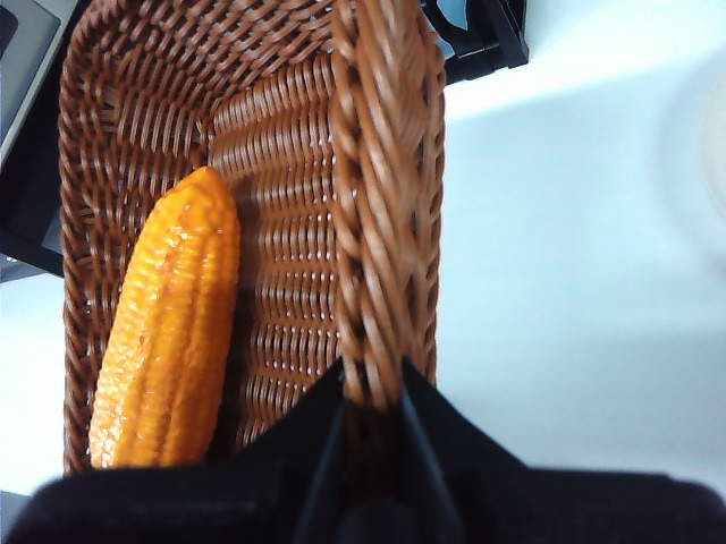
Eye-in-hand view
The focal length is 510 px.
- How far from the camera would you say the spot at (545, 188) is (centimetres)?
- It's 35.9 centimetres away.
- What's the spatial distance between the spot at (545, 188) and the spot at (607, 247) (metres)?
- Around 0.064 metres, point to point.
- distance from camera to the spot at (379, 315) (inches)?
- It's about 4.3 inches away.
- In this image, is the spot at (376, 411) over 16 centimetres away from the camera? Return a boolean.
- false
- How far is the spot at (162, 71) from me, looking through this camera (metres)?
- About 0.236 metres from the camera.
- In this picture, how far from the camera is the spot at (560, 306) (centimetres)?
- Close to 32.0 centimetres.
